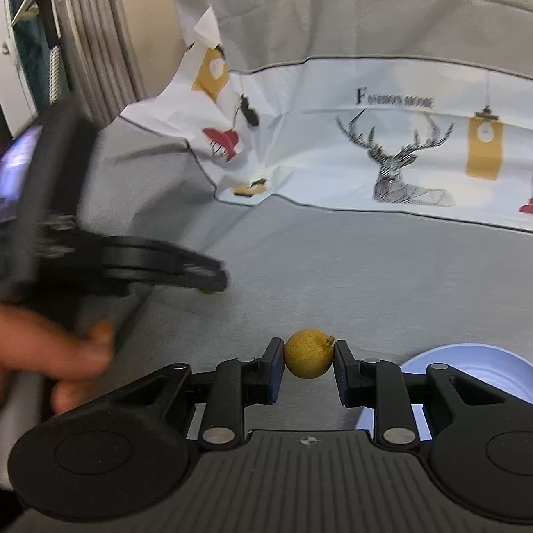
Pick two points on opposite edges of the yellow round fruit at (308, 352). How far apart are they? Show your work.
True span ≈ 2.3 cm
Edges: (306, 379), (311, 329)
Span in the image = √((311 − 306)² + (379 − 329)²) = 50 px
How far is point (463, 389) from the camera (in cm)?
7.9
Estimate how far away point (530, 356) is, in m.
0.241
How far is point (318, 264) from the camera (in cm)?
35.8
